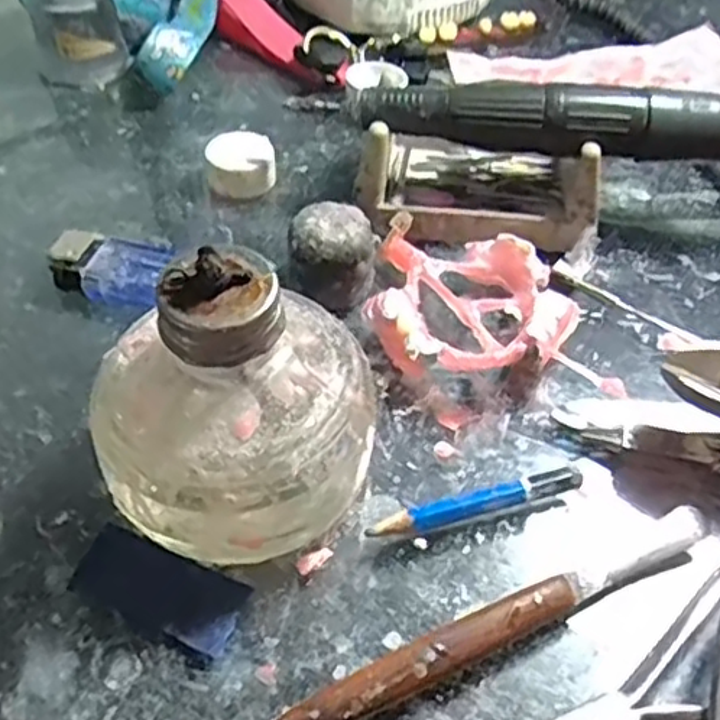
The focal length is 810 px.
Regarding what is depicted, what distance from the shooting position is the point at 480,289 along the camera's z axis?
0.302 m

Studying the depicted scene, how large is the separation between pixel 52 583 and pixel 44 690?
29 mm

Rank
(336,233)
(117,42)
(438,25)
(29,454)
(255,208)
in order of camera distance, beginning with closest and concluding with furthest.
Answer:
1. (29,454)
2. (336,233)
3. (255,208)
4. (117,42)
5. (438,25)

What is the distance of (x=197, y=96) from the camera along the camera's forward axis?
39.6 centimetres

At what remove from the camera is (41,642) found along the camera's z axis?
0.214 meters

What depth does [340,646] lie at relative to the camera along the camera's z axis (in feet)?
0.701

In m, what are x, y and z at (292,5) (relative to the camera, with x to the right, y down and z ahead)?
(-0.037, -0.199, 0.452)

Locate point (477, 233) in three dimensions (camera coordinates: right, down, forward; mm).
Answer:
(47, -51, 318)

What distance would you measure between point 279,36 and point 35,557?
0.957 feet

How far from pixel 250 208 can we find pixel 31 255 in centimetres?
8.6

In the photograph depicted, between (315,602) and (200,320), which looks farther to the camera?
(315,602)

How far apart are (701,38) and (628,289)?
18.4 cm

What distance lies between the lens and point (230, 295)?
0.194 metres

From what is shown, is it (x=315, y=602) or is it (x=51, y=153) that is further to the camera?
(x=51, y=153)

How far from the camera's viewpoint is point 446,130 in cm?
30.9

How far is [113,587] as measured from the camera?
222 mm

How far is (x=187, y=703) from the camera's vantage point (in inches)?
8.03

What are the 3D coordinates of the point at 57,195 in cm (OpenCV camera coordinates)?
(-12.4, -6.8, 34.1)

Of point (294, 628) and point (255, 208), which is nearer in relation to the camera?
point (294, 628)

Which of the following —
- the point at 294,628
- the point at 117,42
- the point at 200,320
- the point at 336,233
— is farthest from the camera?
the point at 117,42

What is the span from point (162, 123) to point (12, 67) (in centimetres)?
9.1

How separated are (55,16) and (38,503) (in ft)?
0.808

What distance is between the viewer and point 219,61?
16.44 inches
